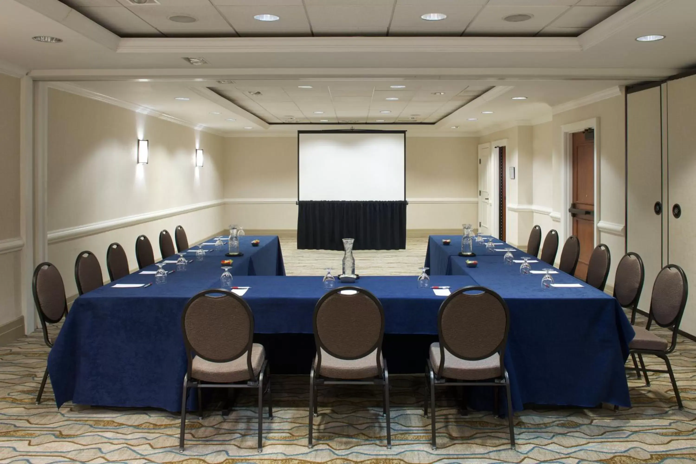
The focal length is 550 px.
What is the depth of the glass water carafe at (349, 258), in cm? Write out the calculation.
Endpoints: (348, 238), (348, 274)
Actual span ≈ 28.4 cm
Span in pixels = 274 - 238 = 36 px
Distance = focal length * actual span / span in pixels = 550 * 28.4 / 36 = 433.9 cm
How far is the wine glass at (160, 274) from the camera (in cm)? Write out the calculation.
Endpoints: (162, 263), (159, 283)
Actual span ≈ 15.8 cm
Span in pixels = sqrt((162 - 159)^2 + (283 - 263)^2) = 20 px
Distance = focal length * actual span / span in pixels = 550 * 15.8 / 20 = 434.5 cm
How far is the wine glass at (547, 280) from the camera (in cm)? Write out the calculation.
Endpoints: (547, 269), (547, 289)
Actual span ≈ 13.7 cm
Span in pixels = 289 - 269 = 20 px
Distance = focal length * actual span / span in pixels = 550 * 13.7 / 20 = 376.8 cm
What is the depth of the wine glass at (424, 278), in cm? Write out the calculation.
Endpoints: (422, 267), (424, 288)
Actual span ≈ 15.0 cm
Span in pixels = sqrt((424 - 422)^2 + (288 - 267)^2) = 21 px
Distance = focal length * actual span / span in pixels = 550 * 15.0 / 21 = 392.9 cm
